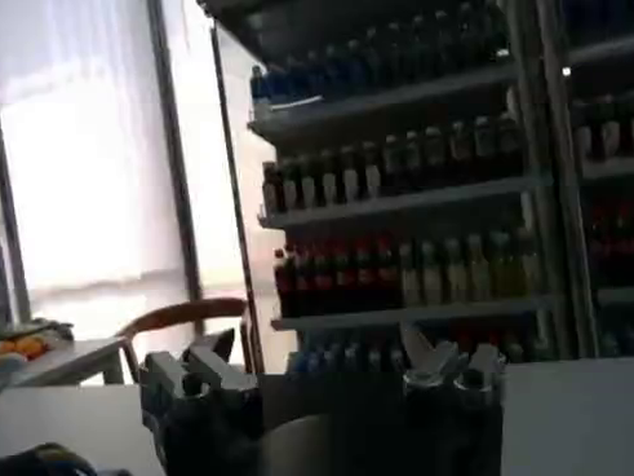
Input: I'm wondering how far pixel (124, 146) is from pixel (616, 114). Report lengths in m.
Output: 2.231 m or so.
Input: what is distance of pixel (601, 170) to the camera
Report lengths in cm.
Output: Estimated at 118.7 cm.
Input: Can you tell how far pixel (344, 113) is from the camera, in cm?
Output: Maybe 143.7 cm.
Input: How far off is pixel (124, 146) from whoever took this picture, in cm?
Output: 235.1 cm or so.
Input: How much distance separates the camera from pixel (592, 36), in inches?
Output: Roughly 48.3 in.
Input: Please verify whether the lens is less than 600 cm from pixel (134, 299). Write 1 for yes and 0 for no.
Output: 1
